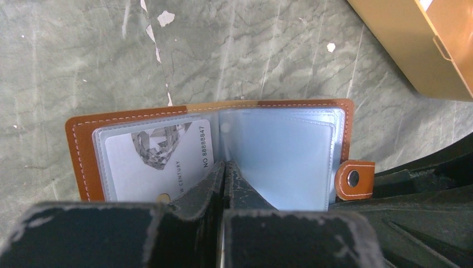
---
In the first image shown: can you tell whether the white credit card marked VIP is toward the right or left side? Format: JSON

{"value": "left"}

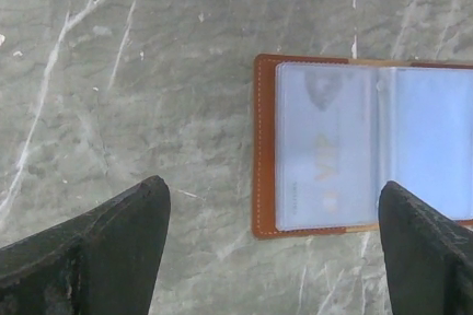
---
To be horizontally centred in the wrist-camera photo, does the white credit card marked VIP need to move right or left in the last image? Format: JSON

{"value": "left"}

